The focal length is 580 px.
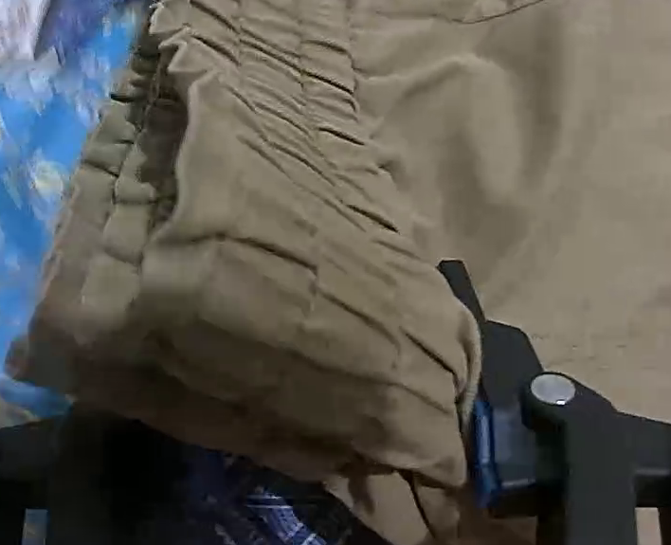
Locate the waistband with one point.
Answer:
(244, 139)

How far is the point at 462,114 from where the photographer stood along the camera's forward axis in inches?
5.58

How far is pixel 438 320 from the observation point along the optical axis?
83mm

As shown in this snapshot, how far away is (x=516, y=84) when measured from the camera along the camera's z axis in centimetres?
15.0

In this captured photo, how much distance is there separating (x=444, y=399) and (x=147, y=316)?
41 millimetres

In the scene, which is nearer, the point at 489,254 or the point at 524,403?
the point at 524,403

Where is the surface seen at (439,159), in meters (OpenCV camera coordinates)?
(0.026, -0.027, 0.139)

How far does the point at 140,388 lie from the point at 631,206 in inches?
5.43

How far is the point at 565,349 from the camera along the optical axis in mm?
136

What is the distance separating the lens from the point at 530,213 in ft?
0.463

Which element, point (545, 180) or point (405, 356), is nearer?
point (405, 356)

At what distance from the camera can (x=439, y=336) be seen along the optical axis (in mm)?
82

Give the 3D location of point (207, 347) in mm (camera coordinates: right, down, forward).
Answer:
(-15, 9, 68)

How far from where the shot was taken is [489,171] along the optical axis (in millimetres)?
140

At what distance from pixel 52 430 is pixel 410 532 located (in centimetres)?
5.7

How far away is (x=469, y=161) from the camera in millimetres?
140

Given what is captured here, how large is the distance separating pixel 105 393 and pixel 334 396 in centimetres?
3.1
